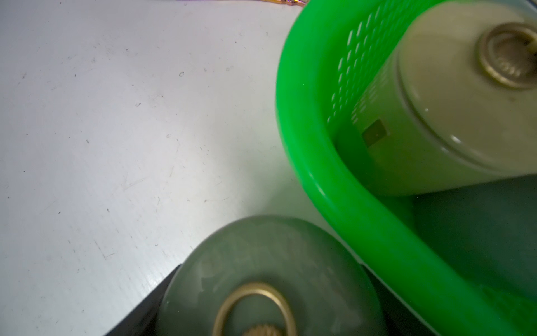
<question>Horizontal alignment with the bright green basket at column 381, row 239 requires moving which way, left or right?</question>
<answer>From what I can see, right.</answer>
